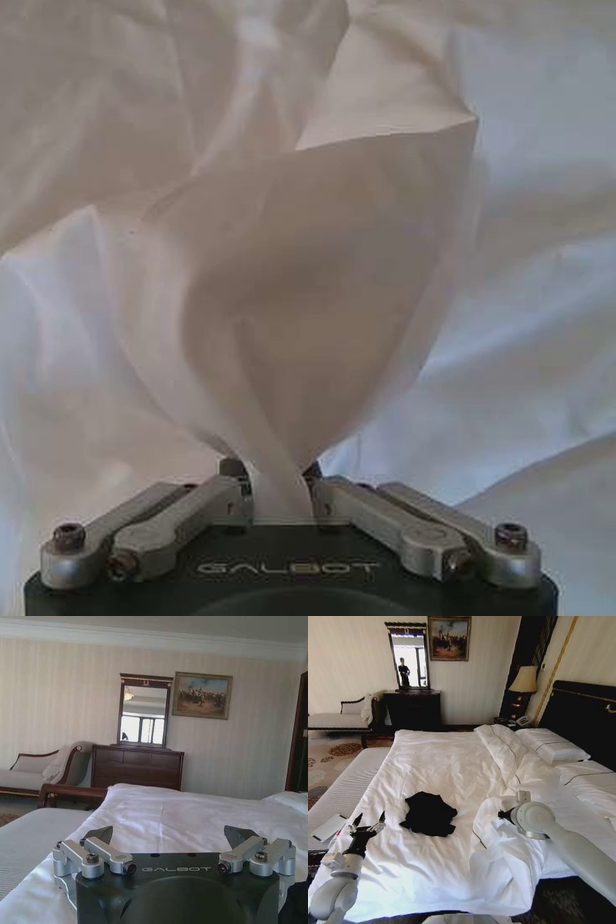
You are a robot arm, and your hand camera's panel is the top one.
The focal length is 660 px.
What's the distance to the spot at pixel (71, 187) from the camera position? Maybe 49.8 centimeters.
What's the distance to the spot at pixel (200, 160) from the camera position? Maybe 51.9 centimeters.
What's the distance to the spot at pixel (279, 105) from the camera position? Maybe 53.6 centimeters.
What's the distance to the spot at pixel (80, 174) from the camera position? Maybe 50.6 centimeters.
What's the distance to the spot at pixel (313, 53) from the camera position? Maybe 55.5 centimeters.
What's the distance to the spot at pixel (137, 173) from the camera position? Maybe 50.9 centimeters.
